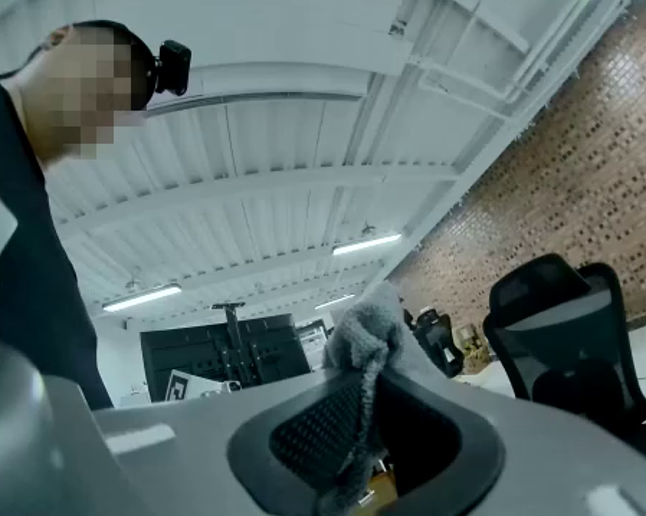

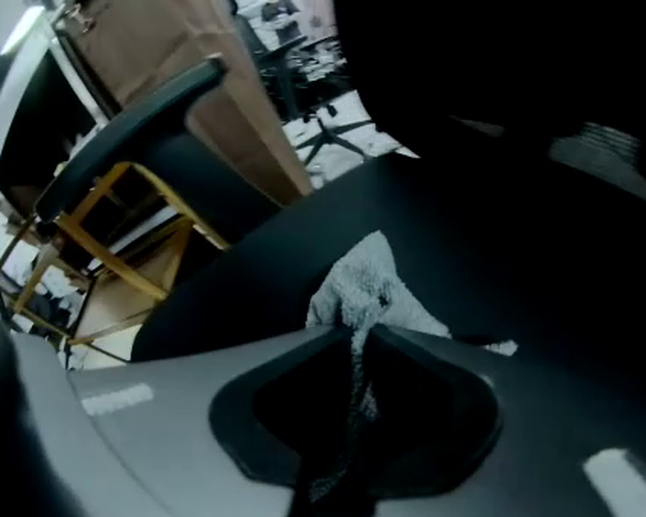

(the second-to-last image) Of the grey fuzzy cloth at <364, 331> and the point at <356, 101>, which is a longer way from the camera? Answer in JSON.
{"estimate": "point at <356, 101>"}
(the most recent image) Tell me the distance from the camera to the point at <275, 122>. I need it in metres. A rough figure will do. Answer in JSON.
{"estimate_m": 0.6}
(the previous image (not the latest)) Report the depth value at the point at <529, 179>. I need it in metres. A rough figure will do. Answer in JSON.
{"estimate_m": 1.6}
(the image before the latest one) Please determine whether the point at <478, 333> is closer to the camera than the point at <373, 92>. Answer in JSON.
{"estimate": false}
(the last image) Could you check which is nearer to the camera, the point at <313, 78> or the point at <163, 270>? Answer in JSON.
{"estimate": "point at <163, 270>"}
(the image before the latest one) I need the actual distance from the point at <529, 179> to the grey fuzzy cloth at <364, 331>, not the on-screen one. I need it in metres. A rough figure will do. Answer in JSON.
{"estimate_m": 2.9}
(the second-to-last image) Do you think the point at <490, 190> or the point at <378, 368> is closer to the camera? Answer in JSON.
{"estimate": "point at <378, 368>"}
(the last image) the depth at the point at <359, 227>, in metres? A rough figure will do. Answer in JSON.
{"estimate_m": 0.2}
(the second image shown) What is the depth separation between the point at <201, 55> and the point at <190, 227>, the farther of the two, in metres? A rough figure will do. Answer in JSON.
{"estimate_m": 0.2}
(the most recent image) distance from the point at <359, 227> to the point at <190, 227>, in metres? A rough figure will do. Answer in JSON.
{"estimate_m": 0.5}
